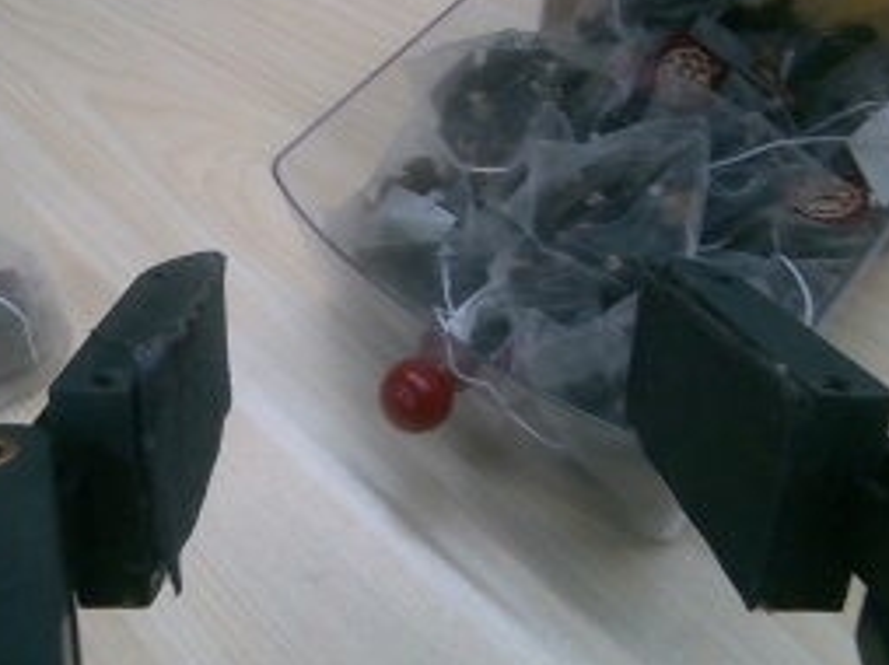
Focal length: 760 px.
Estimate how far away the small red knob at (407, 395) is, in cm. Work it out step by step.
Physical size ~ 1.8 cm
Endpoints: (379, 395), (456, 395)
Size in the image = 456 - 379 = 77 px
Distance from the camera = focal length * physical size / size in the image = 760 * 1.8 / 77 = 17.8 cm
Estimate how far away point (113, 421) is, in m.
0.069
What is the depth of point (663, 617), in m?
0.172
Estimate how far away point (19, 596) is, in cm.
5.1
